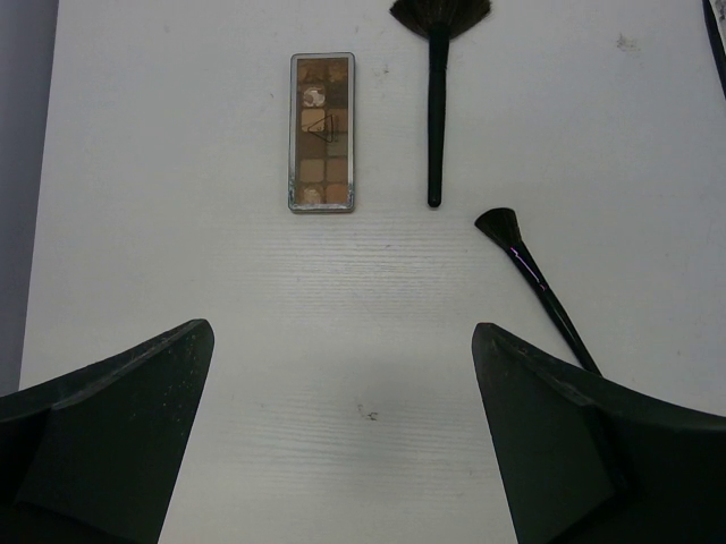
**To slide the small black brush at <533, 285> away from the centre of the photo, which side of it should you push on, left or right?
(A) right (B) left**
B

**To back off from the small black brush at <533, 285>, should the gripper head left or right in the camera's view?
(A) left (B) right**
A

